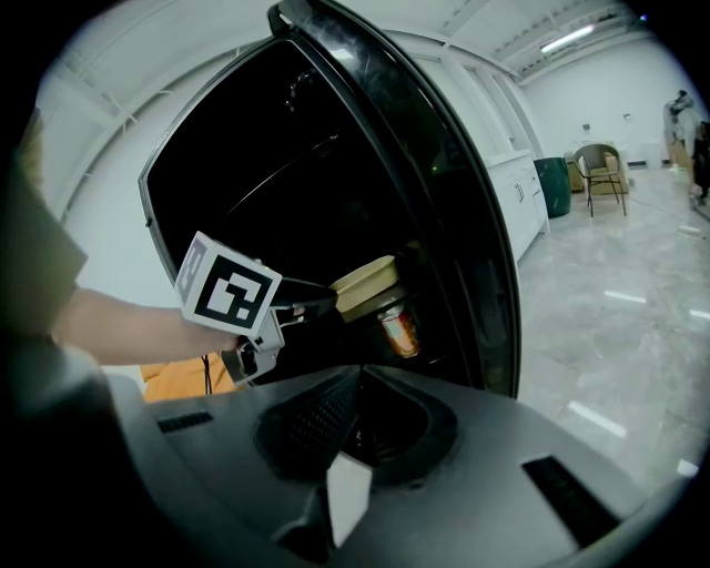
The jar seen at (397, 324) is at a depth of 30 cm.
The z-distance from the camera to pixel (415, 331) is 31 cm.
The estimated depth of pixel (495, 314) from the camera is 12 cm.
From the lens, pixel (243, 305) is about 13 cm away.
